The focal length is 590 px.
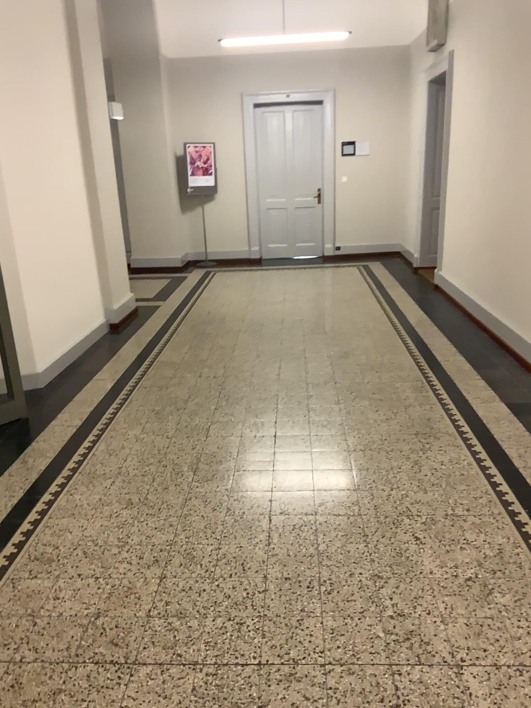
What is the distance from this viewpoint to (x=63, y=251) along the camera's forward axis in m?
4.77

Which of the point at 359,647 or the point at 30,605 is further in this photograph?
the point at 30,605

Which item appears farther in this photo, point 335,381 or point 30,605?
point 335,381

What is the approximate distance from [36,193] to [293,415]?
97.7 inches

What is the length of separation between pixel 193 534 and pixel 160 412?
1.34 meters

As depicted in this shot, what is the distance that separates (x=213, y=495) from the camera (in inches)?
109

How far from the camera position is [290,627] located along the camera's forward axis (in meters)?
1.95

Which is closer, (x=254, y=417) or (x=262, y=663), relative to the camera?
(x=262, y=663)

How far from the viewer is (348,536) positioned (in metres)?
2.42

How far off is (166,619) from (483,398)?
2.47 meters

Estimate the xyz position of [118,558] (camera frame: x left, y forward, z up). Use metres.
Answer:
(0.58, 2.34, -0.85)

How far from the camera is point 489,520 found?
8.12 ft

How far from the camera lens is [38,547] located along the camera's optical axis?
243cm

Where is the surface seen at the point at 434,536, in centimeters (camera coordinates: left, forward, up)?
(-69, 239, -78)

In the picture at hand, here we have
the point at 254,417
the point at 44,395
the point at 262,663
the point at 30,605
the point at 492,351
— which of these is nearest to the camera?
the point at 262,663

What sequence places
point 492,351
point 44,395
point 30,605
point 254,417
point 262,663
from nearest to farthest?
point 262,663, point 30,605, point 254,417, point 44,395, point 492,351

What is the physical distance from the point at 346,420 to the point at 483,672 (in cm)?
183

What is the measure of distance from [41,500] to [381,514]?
1580mm

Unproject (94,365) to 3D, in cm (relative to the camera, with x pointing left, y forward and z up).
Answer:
(136, 467, -15)

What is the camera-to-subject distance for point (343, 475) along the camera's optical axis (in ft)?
9.49

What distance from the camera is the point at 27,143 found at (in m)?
4.14

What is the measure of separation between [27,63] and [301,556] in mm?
3814

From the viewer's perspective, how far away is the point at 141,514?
2643 mm
